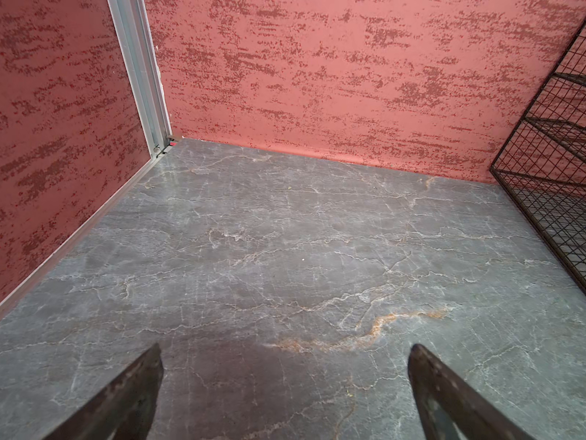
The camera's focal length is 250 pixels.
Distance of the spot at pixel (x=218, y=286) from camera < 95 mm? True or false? False
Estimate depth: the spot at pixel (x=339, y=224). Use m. 0.311
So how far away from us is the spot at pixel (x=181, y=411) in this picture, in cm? 16.2
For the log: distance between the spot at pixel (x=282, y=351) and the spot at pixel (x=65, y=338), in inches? 6.6
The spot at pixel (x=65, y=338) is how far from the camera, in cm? 18.4
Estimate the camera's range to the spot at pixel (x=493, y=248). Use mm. 311
